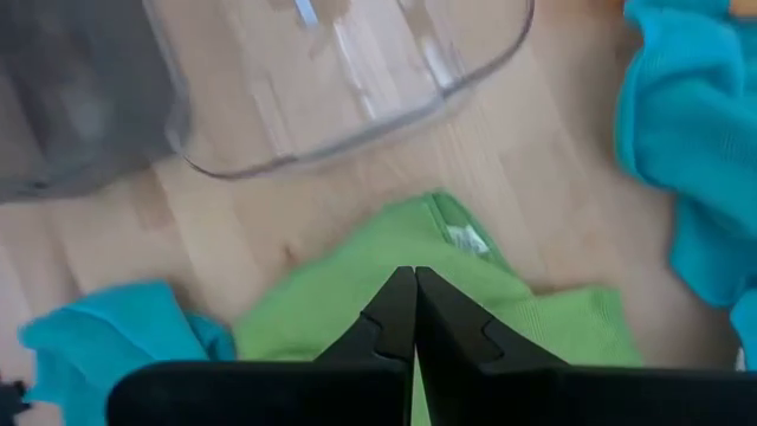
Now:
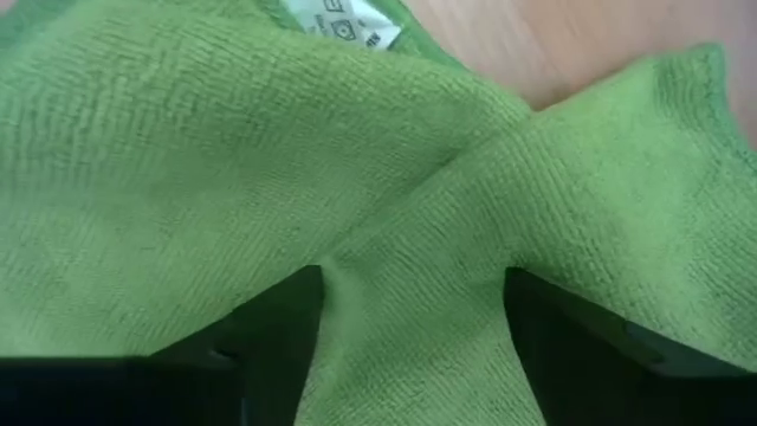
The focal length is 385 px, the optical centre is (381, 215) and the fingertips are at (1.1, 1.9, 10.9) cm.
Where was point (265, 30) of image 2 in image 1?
[441, 243]
